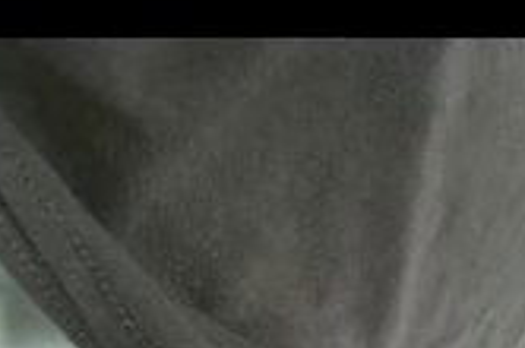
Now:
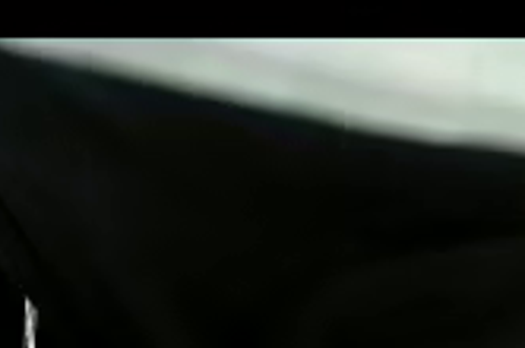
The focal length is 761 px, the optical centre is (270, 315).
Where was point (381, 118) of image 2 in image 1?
out of view
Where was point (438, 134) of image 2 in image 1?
out of view
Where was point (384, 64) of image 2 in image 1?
out of view
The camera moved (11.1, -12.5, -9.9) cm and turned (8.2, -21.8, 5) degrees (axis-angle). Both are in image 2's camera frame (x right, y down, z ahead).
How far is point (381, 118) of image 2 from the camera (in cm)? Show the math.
Match in image 1: out of view, so can't triangulate
Depth ≈ 29.8 cm
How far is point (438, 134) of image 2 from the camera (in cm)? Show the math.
Match in image 1: out of view, so can't triangulate
Depth ≈ 31.1 cm
